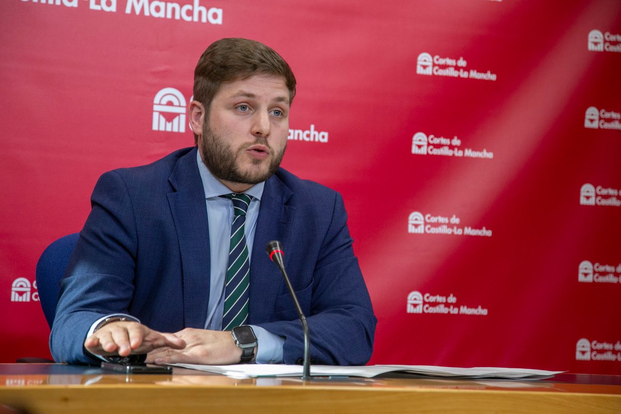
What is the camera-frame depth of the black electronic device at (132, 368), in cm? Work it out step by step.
Edge pixels: (100, 367), (172, 370)
Physical span across the view ≈ 10.0 cm
Apparent span = √((172 - 100)² + (370 - 367)²) = 72 px
Focal length ≈ 1440 px
Depth = focal length × physical span / apparent span = 1440 × 10.0 / 72 = 200.0 cm
